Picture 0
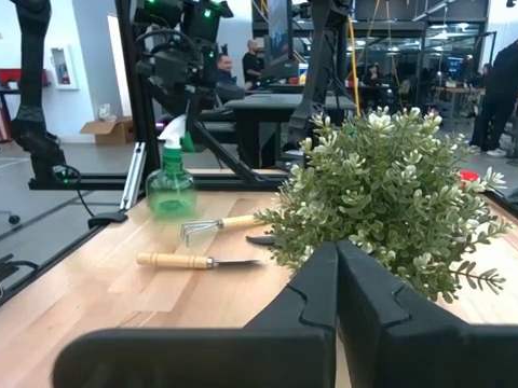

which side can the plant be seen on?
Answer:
right
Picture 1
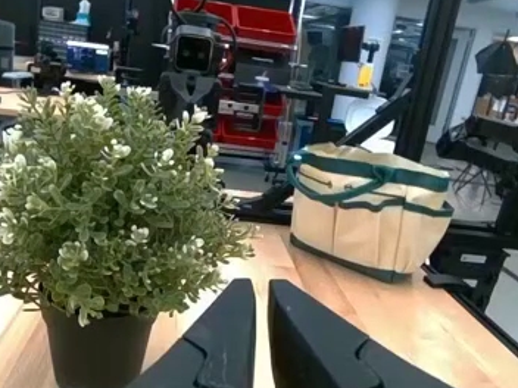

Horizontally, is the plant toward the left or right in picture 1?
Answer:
left
